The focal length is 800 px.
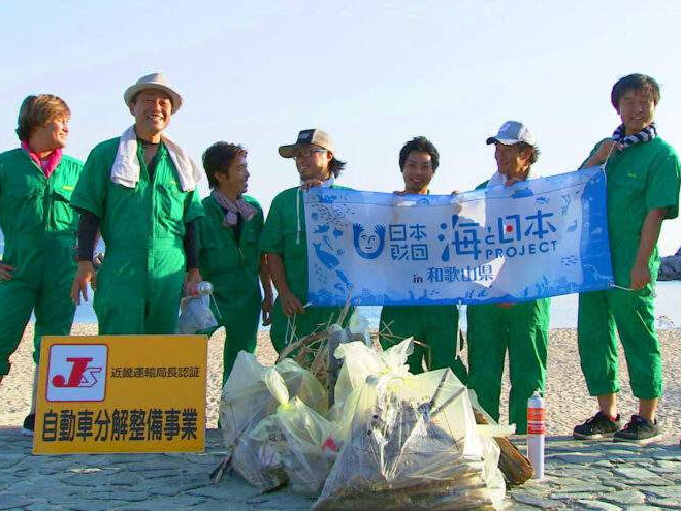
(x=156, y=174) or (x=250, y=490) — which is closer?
(x=250, y=490)

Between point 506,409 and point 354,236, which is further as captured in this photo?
point 506,409

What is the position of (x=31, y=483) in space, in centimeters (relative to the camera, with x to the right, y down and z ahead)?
(-162, 120, 430)

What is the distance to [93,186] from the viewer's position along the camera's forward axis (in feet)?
16.8

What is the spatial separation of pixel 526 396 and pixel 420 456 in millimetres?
1941

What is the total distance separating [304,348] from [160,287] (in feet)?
3.60

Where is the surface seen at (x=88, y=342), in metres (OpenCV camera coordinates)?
(-1.50, 0.52, 4.86)

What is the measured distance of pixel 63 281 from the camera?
5466 mm

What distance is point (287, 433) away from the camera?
13.2 feet

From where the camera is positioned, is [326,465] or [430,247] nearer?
[326,465]

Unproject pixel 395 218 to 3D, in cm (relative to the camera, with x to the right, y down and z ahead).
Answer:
(40, -27, 576)

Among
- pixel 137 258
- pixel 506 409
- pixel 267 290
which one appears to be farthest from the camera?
pixel 506 409

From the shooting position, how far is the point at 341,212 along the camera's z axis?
573 cm

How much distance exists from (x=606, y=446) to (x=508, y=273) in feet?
4.29

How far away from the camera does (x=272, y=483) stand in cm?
404

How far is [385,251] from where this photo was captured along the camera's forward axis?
227 inches

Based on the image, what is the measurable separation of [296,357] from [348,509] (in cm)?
126

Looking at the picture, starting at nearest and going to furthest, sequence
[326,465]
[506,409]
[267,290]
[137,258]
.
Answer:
[326,465]
[137,258]
[267,290]
[506,409]

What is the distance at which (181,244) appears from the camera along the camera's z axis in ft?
17.4

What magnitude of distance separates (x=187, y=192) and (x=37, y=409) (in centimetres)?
163

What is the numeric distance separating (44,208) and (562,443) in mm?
3757

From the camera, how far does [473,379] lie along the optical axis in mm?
5353

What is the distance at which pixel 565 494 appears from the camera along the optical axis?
3.96 meters
